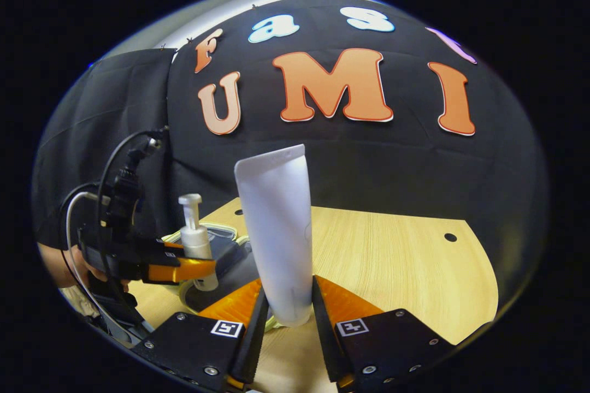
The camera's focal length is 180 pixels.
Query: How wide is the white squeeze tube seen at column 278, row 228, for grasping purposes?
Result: 3.4 cm
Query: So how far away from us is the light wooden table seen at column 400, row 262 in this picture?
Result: 37.1 cm
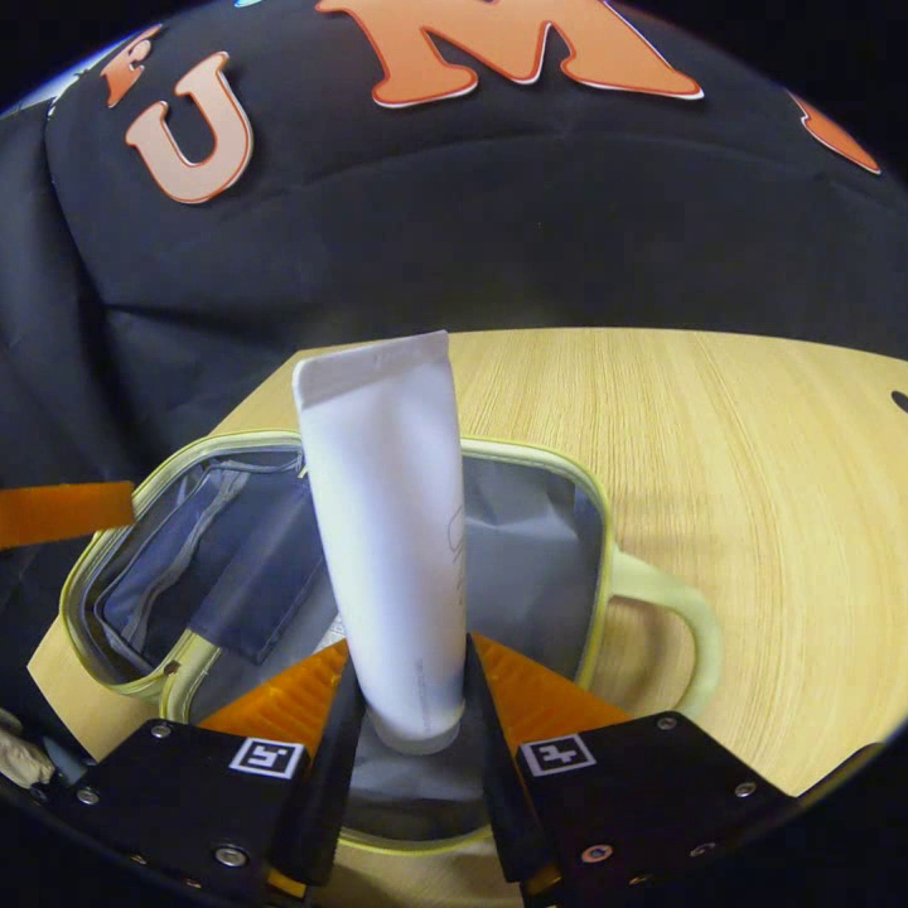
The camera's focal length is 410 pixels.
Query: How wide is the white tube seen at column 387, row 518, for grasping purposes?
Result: 3.5 cm
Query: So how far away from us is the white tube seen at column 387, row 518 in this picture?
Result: 8.7 cm
